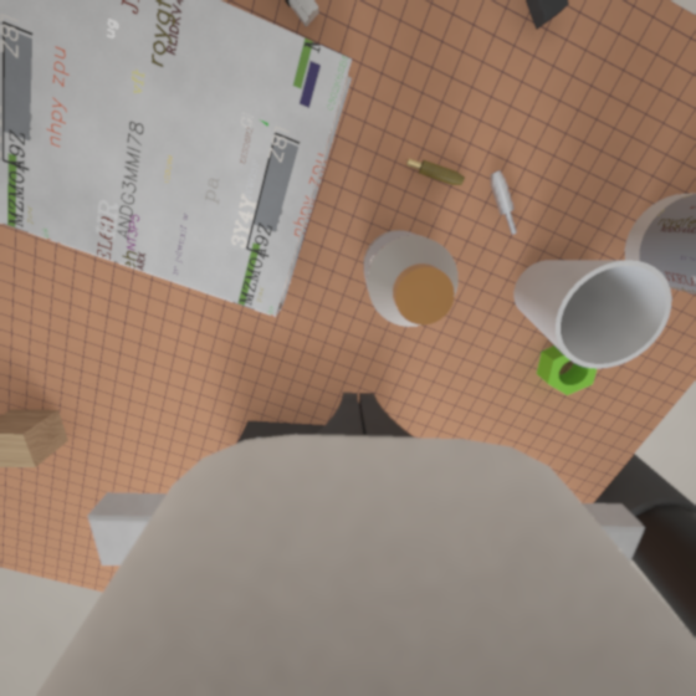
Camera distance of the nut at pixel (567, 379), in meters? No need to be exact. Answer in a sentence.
Looking through the camera, the nut at pixel (567, 379) is about 0.31 metres away.

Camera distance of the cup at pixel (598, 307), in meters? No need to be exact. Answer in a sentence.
Looking through the camera, the cup at pixel (598, 307) is about 0.26 metres away.

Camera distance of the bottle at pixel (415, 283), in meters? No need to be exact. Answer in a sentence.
Looking through the camera, the bottle at pixel (415, 283) is about 0.18 metres away.

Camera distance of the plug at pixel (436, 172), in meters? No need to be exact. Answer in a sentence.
Looking through the camera, the plug at pixel (436, 172) is about 0.25 metres away.

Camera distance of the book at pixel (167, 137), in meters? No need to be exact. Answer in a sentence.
Looking through the camera, the book at pixel (167, 137) is about 0.22 metres away.

